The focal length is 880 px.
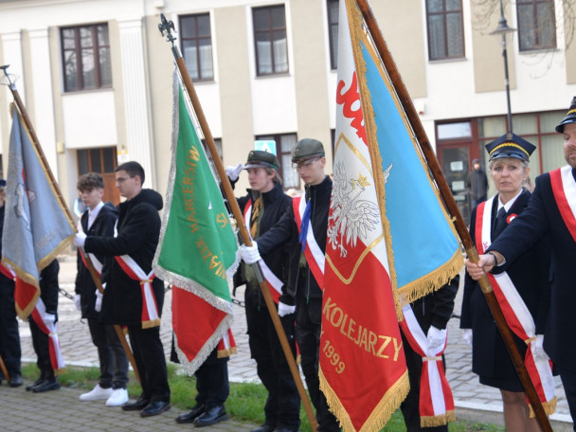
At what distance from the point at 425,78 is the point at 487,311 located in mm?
22720

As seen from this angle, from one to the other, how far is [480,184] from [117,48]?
12516 millimetres

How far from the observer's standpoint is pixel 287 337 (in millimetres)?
6281

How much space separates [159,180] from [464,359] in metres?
20.4

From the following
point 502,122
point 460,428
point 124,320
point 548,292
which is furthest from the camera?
point 502,122

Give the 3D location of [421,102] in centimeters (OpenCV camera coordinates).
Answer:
(400, -341, 2684)

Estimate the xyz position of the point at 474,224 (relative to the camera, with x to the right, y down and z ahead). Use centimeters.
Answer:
(109, 5, 524)

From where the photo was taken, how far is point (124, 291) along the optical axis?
7451 mm

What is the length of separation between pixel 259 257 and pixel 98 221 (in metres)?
2.36

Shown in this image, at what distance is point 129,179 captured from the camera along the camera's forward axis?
733 centimetres

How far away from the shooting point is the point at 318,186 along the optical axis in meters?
5.76

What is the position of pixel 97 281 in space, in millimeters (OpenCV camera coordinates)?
(-1714, 592, 7839)

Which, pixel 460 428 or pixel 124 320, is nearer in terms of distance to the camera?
pixel 460 428

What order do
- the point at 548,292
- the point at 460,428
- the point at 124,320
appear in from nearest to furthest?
the point at 548,292, the point at 460,428, the point at 124,320

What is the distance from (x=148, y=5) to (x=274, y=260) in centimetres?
2331

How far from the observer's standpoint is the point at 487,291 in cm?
422

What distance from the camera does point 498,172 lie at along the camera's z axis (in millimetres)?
4936

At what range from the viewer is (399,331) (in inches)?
194

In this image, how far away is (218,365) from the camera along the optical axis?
23.2 feet

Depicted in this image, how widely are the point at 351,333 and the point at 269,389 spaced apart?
1.75 meters

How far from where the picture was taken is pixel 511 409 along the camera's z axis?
4944 millimetres

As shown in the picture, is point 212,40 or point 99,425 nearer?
point 99,425

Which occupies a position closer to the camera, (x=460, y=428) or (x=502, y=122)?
(x=460, y=428)
